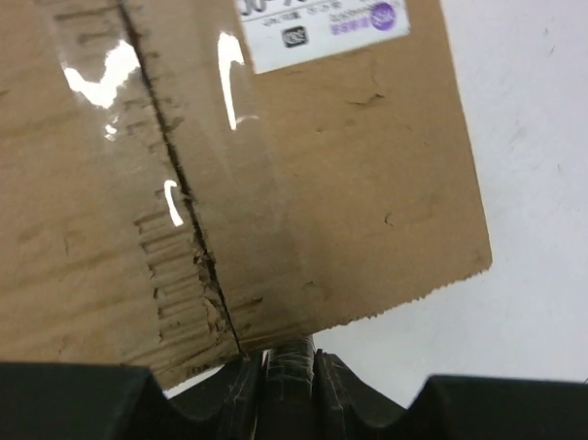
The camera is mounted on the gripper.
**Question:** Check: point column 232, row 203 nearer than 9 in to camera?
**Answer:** yes

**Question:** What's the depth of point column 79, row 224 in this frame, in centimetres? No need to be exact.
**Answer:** About 10 cm from the camera.

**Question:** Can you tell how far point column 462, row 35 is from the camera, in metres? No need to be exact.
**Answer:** 0.30 m, roughly.

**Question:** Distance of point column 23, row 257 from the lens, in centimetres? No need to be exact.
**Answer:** It's 10 cm away.

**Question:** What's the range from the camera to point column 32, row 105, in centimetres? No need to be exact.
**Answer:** Around 10 cm.

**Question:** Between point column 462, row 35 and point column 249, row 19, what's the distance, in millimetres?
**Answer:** I get 269 mm.

